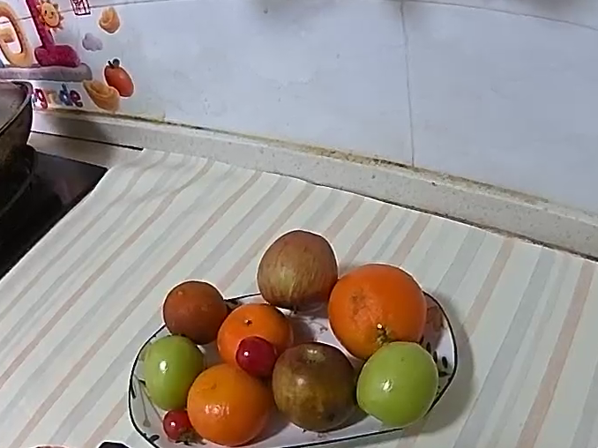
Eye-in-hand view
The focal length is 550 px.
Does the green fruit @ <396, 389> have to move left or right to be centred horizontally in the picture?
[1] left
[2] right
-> [1] left
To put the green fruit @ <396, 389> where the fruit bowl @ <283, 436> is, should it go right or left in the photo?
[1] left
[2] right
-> [1] left
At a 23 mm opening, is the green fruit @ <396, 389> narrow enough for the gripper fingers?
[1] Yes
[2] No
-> [2] No
